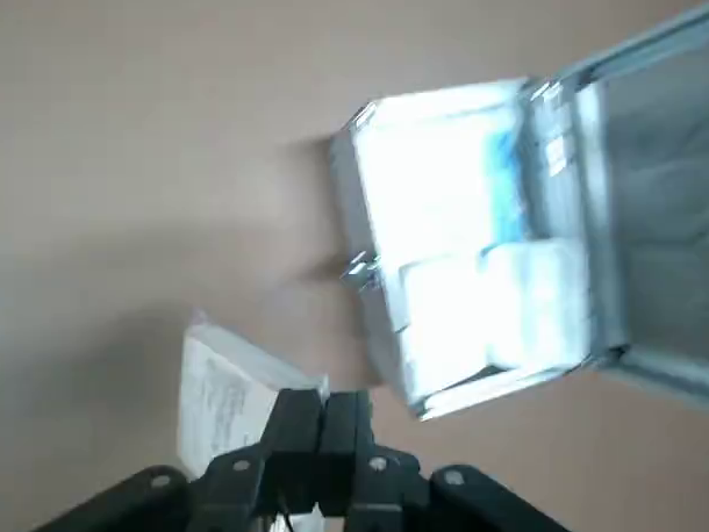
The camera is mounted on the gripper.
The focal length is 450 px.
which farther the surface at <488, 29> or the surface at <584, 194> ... surface at <488, 29>
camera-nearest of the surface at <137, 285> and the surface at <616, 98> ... surface at <616, 98>
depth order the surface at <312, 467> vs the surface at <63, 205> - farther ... surface at <63, 205>
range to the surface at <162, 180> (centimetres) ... 40.5
